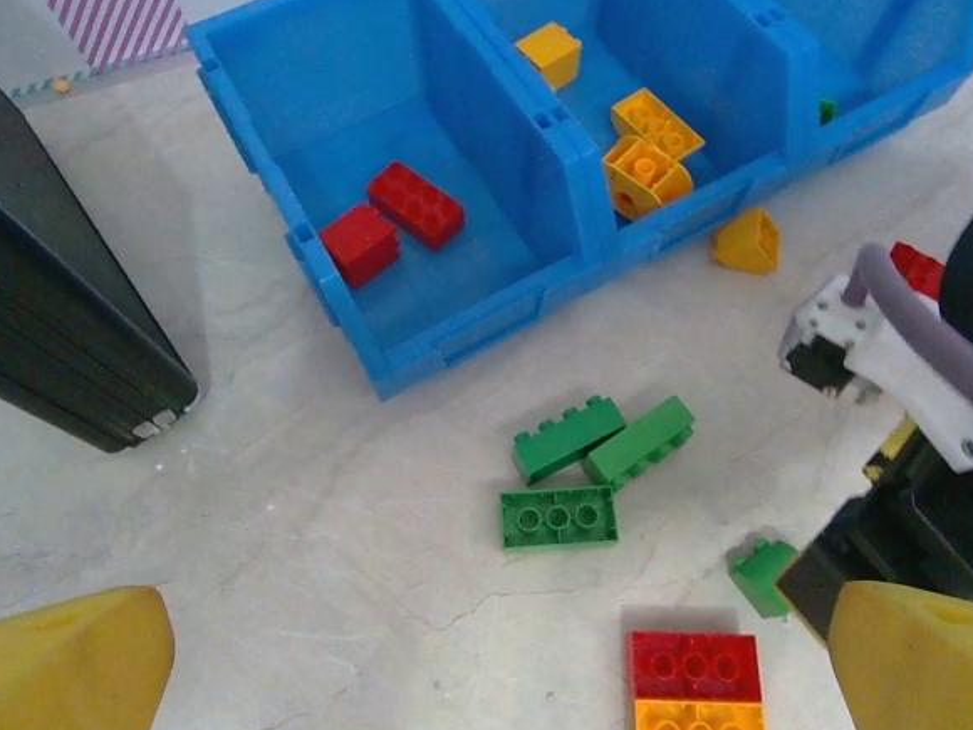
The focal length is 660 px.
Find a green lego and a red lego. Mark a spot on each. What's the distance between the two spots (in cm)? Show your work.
Green lego: at (661, 432), depth: about 37.2 cm
Red lego: at (400, 193), depth: about 44.9 cm
Offset in the image plane: about 22.2 cm
Depth offset = 44.9 - 37.2 = 7.7 cm
Total distance = sqrt(offset in the image plane^2 + depth offset^2) = sqrt(22.2^2 + 7.7^2) = 23.5 cm
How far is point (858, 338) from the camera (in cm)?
23.2
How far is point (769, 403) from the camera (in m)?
0.41
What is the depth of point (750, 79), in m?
0.41
